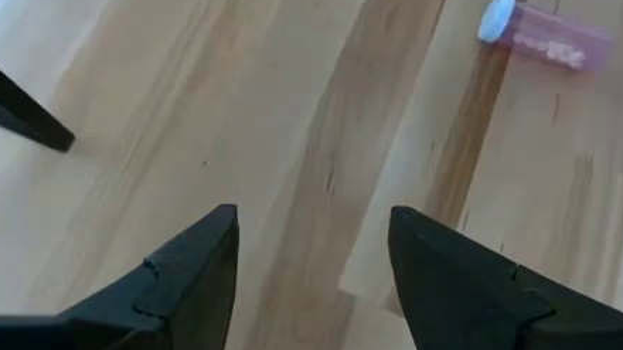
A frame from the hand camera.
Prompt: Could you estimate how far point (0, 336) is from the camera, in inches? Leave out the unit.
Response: 1.3

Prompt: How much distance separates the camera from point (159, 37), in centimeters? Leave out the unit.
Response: 24.7

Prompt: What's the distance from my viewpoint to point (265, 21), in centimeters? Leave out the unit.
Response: 25.5

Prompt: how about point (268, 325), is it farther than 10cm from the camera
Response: yep

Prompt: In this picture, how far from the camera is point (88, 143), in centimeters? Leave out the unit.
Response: 22.8

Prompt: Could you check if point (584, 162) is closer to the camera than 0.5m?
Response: yep

